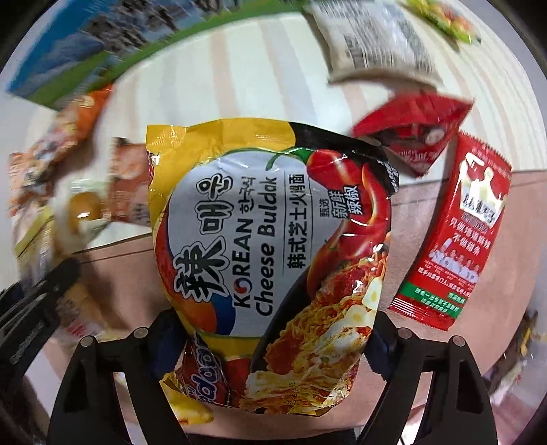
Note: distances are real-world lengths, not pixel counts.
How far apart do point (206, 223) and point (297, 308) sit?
41 millimetres

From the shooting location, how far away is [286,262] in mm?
65

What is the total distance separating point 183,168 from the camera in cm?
7.1

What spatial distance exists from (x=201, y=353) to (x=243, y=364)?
1.8cm

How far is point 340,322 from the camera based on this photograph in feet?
0.212

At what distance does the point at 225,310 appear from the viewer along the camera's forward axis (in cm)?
6.6

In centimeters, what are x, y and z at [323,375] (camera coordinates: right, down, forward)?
(1.7, 5.4, 6.7)

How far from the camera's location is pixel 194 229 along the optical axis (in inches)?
2.65

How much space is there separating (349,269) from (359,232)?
0.012 meters

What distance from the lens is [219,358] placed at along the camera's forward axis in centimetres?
6.8

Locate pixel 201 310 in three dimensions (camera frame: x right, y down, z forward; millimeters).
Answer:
(-27, 26, 67)

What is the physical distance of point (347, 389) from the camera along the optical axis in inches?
2.85

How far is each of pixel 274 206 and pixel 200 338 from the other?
5.6 cm

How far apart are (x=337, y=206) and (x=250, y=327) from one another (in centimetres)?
5.0

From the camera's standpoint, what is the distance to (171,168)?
7.1 cm

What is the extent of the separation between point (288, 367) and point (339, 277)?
0.039m

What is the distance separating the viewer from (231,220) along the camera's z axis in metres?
0.067

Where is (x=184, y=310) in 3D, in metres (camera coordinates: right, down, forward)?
(-0.034, 0.028, 0.068)
